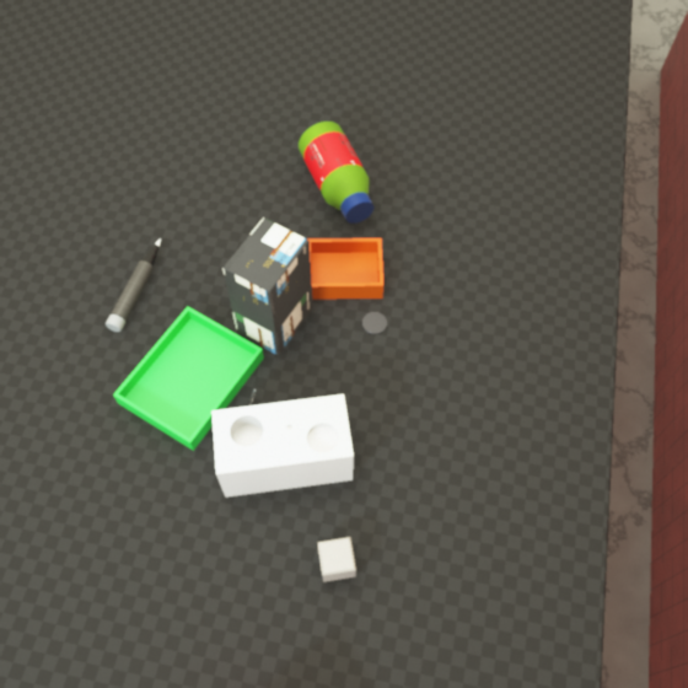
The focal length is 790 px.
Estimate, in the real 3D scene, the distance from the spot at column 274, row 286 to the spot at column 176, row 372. ~5.6 in
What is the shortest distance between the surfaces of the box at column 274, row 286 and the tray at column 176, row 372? ~0.3 in
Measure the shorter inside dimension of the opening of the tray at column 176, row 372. ~3.1 in
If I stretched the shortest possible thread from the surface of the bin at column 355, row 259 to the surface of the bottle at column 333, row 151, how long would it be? ~0.9 in
